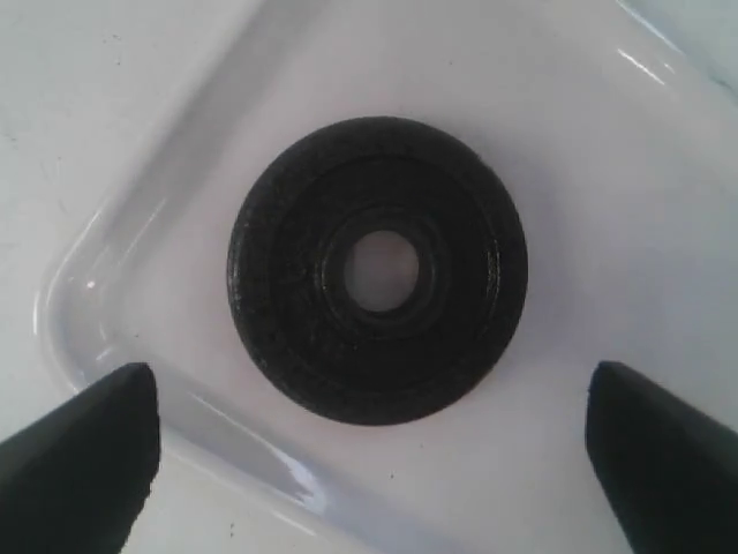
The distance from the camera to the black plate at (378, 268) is 0.182 m.
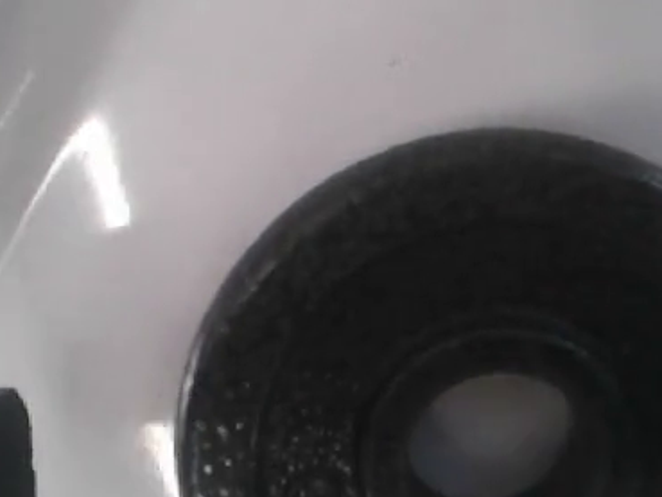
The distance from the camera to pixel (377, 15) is 0.135 m.
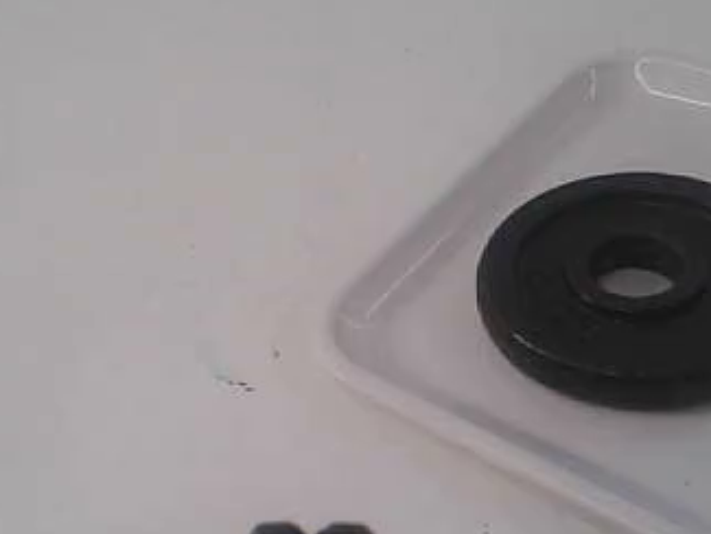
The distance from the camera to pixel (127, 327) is 0.351 m.
